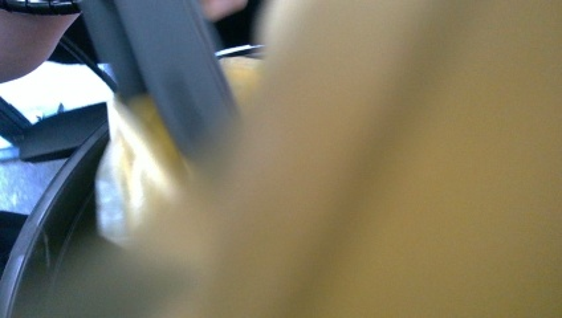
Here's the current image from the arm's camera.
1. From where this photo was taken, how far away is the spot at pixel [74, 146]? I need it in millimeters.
Roughly 423mm from the viewpoint.
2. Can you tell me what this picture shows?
It is a blurry close-up with a large tan surface filling the right side, a dark grey bar and something yellow and whitish near the middle, and a dark curved edge at the left.
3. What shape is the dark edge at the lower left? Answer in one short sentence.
It is a curved arc.
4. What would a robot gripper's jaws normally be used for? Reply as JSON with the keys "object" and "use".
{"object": "gripper jaws", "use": "grasping and holding things"}
